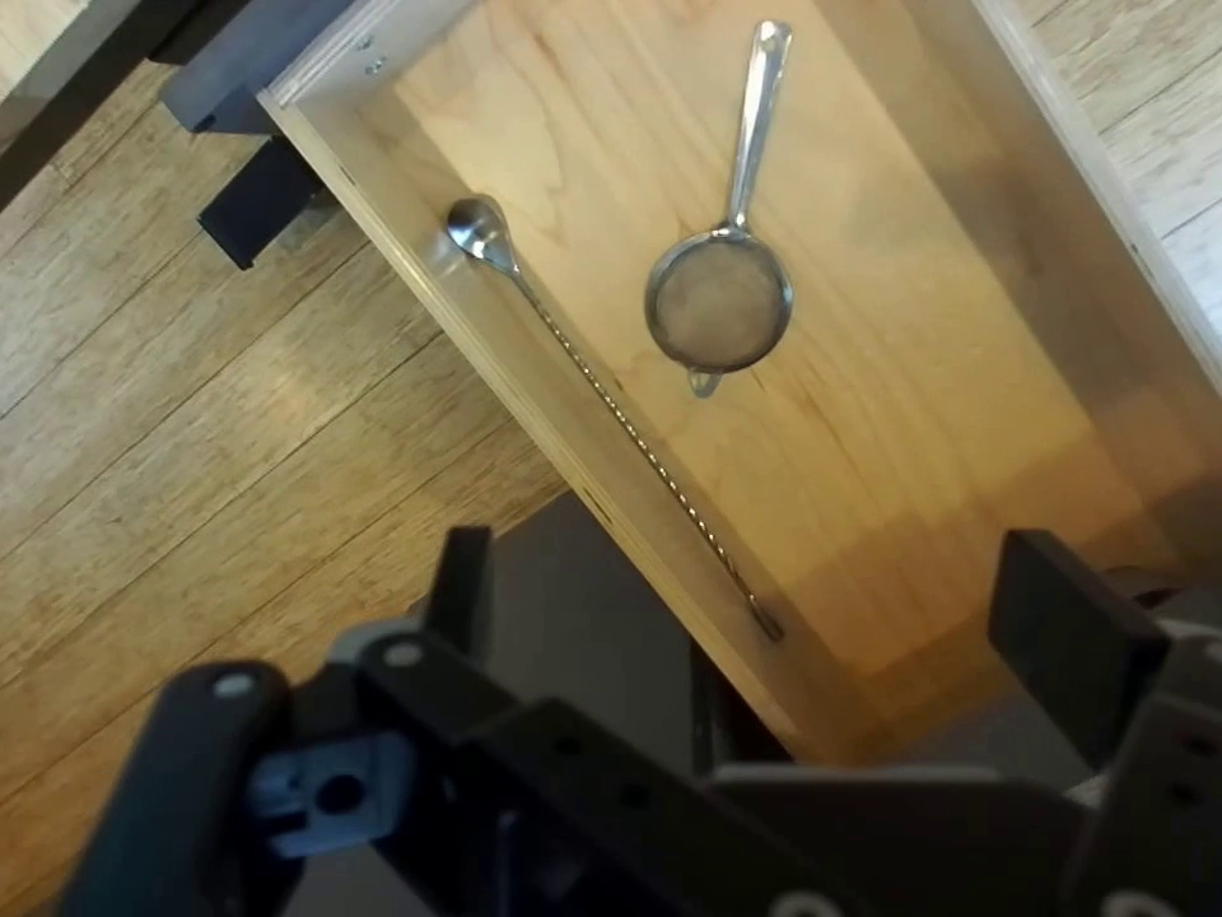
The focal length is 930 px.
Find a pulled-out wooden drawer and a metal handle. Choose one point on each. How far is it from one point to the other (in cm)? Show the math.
Pulled-out wooden drawer: pixel (998, 390), depth ≈ 49.8 cm
Metal handle: pixel (772, 40), depth ≈ 45.5 cm
Difference in the image plane ≈ 21.2 cm
Depth difference = 49.8 − 45.5 = 4.3 cm
Straight-line distance = √(difference in the image plane² + depth difference²) = √(21.2² + 4.3²) = 21.6 cm
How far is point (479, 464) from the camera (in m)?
1.302
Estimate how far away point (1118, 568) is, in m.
0.519
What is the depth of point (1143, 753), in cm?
9.1
